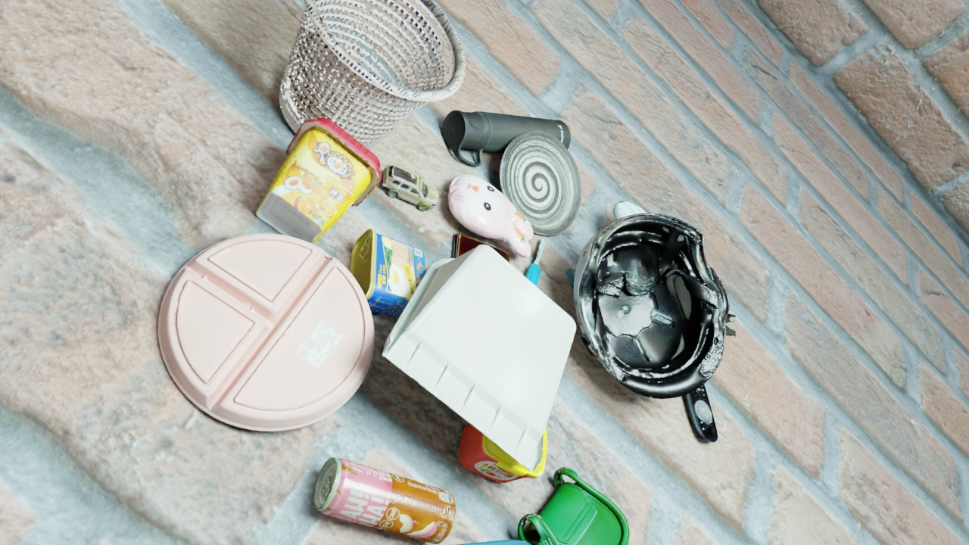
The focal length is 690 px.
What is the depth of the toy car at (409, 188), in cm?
100.2
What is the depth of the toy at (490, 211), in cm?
106.1
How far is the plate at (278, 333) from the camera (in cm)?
75.1
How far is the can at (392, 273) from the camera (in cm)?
88.4
